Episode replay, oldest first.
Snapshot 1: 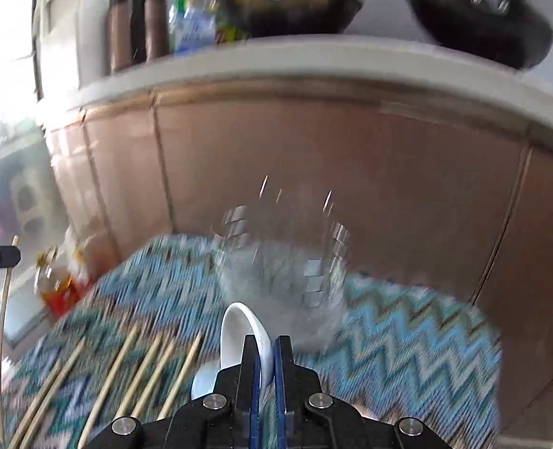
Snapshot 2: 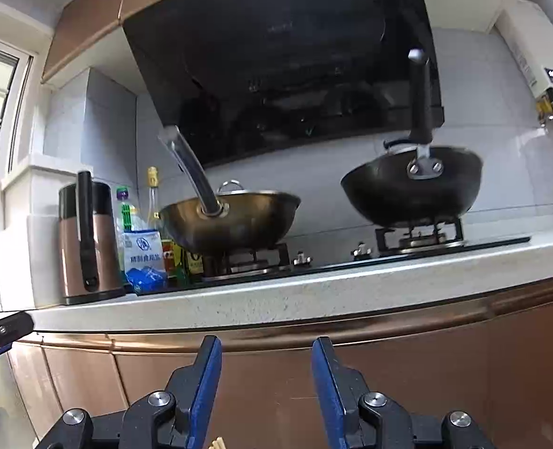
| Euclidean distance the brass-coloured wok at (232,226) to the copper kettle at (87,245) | 11.6 inches |
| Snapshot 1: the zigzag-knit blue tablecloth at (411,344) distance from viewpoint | 12.2 inches |
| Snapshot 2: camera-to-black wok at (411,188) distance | 18.8 inches |
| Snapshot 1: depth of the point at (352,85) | 12.9 inches |
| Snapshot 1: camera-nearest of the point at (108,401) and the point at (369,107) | the point at (108,401) |
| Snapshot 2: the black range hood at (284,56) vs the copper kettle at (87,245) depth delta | 8.7 inches |
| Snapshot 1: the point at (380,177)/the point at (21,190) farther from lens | the point at (21,190) |
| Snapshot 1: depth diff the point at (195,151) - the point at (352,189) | 3.2 inches |
